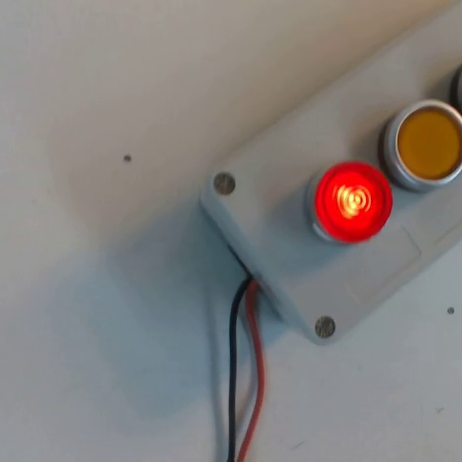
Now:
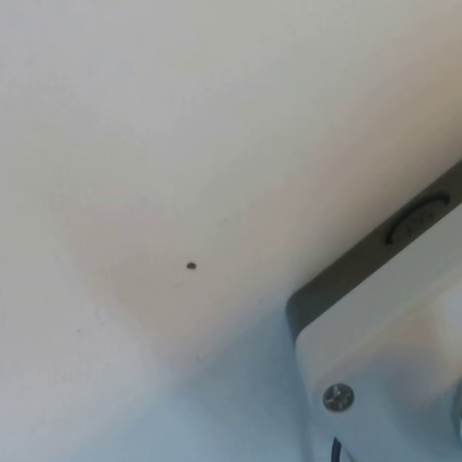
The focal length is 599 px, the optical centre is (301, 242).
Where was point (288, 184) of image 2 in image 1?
[205, 105]
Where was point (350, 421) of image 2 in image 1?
[232, 199]
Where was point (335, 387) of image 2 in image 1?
[223, 176]
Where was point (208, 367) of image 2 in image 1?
[134, 242]
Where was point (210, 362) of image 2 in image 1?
[136, 238]
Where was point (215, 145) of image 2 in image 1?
[153, 70]
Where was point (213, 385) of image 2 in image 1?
[136, 257]
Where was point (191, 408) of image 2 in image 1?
[117, 276]
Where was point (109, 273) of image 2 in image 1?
[62, 158]
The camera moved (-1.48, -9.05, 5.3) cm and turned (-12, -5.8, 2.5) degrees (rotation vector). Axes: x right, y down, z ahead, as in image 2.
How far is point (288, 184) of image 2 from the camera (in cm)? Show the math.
In image 1: (205, 105)
Lens distortion: small
With the camera's turn undone = (205, 105) rotated by (12, 5.8, -2.5) degrees = (253, -30)
Parallax in y = -30 - 184 = -214 px
Pixels from centre = -30 - 242 = -272 px
Depth = (focal length * move down - pixels from centre * move ahead) / parallax = (599 * (-9.05) - (-272) * 5.3) / (-214) = (-5420.95 - (-1441.6)) / (-214) = -3979.35 / (-214) = 18.6 cm
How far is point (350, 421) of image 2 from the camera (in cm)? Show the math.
In image 1: (232, 199)
Lens distortion: small
With the camera's turn undone = (232, 199) rotated by (12, 5.8, -2.5) degrees = (287, 72)
Parallax in y = 72 - 421 = -349 px
Pixels from centre = 72 - 242 = -170 px
Depth = (focal length * move down - pixels from centre * move ahead) / parallax = (599 * (-9.05) - (-170) * 5.3) / (-349) = (-5420.95 - (-901)) / (-349) = -4519.95 / (-349) = 13.0 cm
